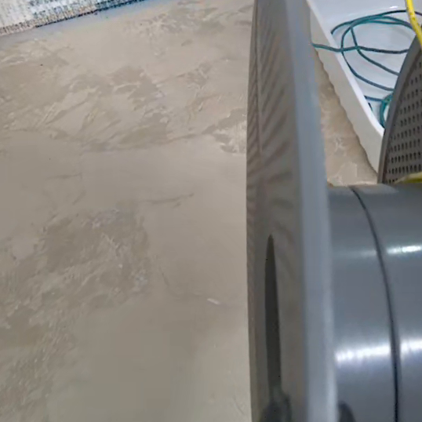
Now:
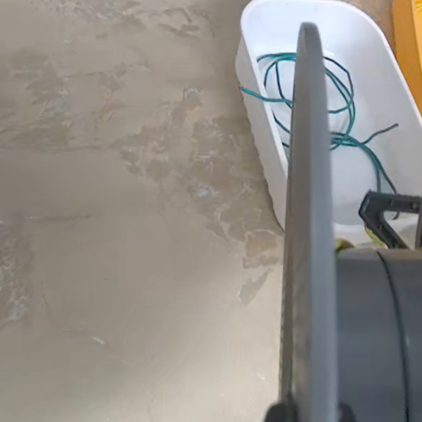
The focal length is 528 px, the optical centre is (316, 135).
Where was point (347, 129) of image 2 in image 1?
out of view
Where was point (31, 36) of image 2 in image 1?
[128, 56]
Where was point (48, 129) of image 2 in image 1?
[149, 128]
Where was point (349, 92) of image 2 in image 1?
out of view
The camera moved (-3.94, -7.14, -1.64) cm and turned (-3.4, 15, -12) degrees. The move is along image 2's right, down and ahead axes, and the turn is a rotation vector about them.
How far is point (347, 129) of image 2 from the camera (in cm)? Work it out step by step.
Match in image 1: out of view, so can't triangulate
Estimated depth ≈ 55.7 cm
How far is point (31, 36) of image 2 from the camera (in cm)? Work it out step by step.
Match in image 1: (128, 56)
Lens distortion: small, but non-square pixels can throw off triangulation
Estimated depth ≈ 47.6 cm
